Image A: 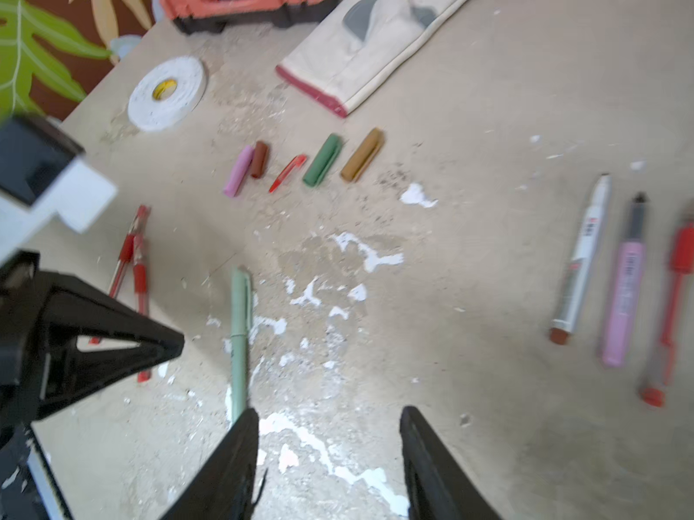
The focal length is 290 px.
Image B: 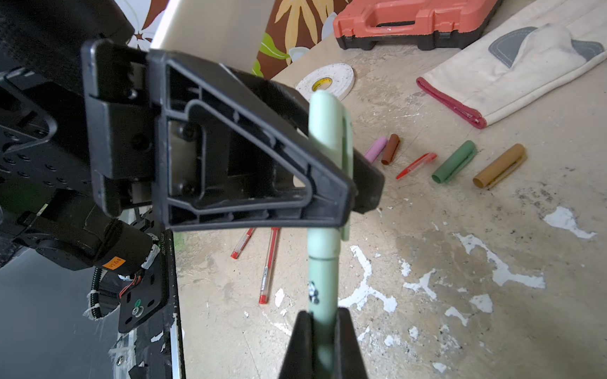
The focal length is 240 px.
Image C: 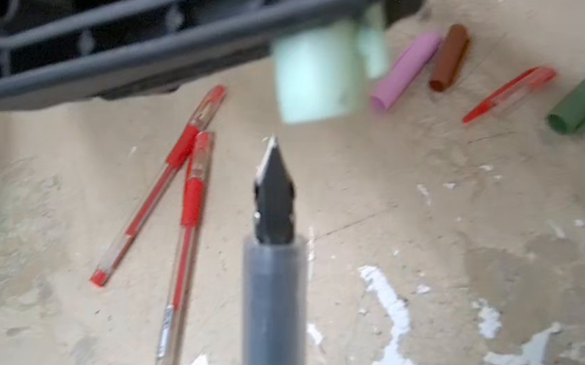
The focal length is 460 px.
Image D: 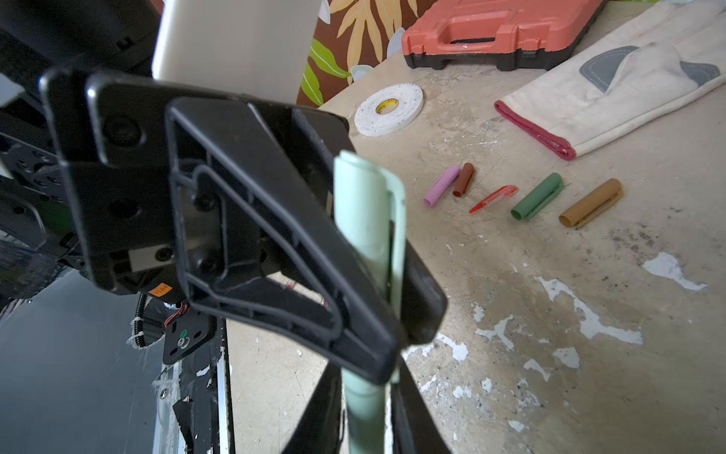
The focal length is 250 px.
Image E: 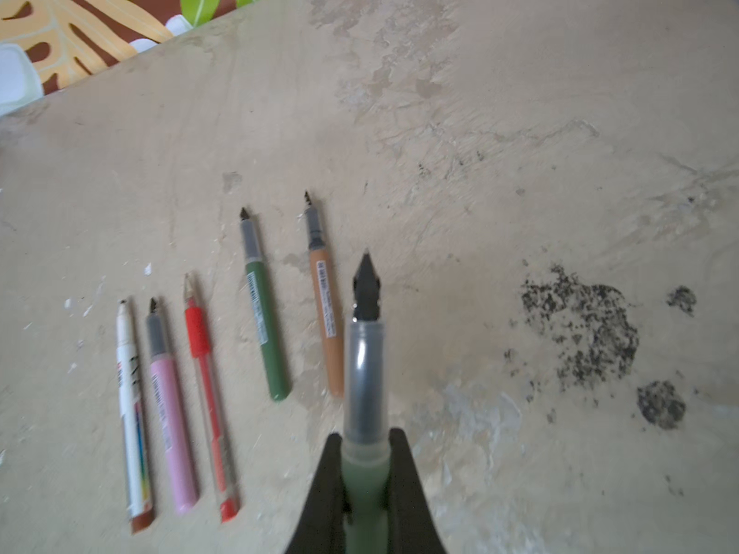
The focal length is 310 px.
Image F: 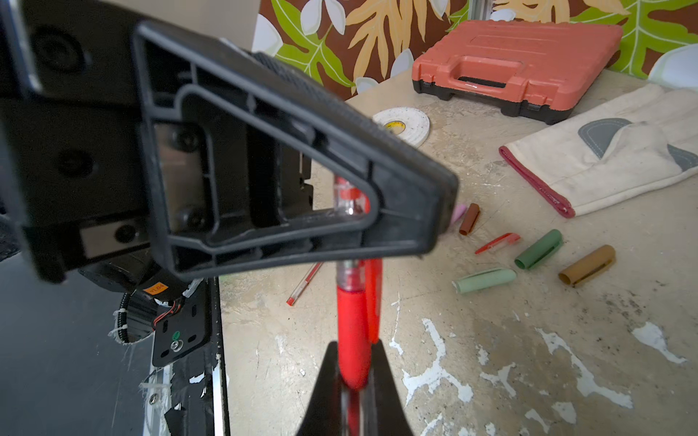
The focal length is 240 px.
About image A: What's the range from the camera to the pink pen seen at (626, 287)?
20.4 cm
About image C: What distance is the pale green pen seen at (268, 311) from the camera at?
7.0 cm
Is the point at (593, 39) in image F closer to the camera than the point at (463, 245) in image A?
No
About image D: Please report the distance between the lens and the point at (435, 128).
37.3 cm
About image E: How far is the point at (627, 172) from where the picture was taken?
17.9 cm
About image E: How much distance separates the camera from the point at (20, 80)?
32.4 cm
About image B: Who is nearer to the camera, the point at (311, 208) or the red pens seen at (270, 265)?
The point at (311, 208)
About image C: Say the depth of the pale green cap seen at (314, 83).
6.5 cm
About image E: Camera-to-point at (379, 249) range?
19.2 cm
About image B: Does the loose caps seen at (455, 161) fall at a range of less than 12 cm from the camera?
No
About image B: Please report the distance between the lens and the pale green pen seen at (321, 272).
8.6 cm
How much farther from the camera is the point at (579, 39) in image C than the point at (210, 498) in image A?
20.7 cm
